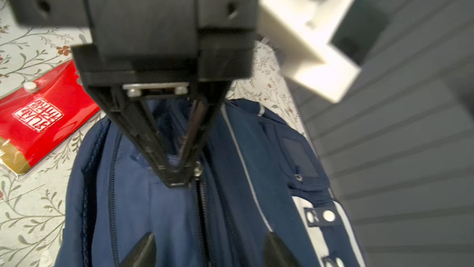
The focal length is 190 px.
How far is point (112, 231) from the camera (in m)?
0.150
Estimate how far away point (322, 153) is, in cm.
56.7
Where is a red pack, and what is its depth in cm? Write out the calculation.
Pixel: (15, 130)
Edge pixels: (10, 93), (45, 156)
Span in pixels = sqrt((45 - 10)^2 + (156 - 93)^2) = 72 px
True span: about 8.5 cm
Distance from the camera = focal length * true span / span in pixels = 190 * 8.5 / 72 = 22.4 cm
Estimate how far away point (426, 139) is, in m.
0.386
